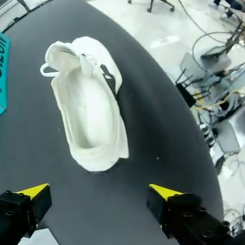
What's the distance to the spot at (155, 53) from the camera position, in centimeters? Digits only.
119.8

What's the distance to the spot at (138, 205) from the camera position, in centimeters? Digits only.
22.4

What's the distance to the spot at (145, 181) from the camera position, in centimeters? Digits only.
23.5

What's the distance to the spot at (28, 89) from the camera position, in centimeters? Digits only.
29.8

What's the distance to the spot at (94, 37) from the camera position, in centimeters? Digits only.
32.8

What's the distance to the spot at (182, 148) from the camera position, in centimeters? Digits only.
24.7

